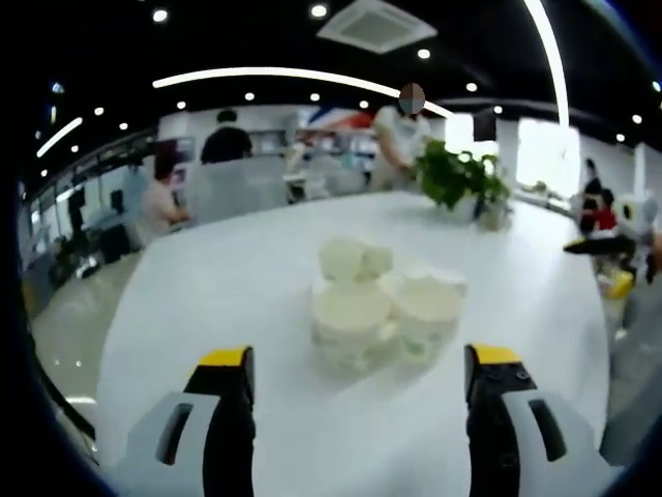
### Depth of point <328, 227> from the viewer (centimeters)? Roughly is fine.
about 70 cm

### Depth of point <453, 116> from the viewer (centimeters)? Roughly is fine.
about 469 cm

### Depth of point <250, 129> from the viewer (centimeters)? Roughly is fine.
about 389 cm

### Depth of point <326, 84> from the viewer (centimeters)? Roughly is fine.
about 423 cm

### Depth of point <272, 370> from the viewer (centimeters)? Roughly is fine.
about 22 cm

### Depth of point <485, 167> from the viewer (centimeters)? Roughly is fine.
about 64 cm

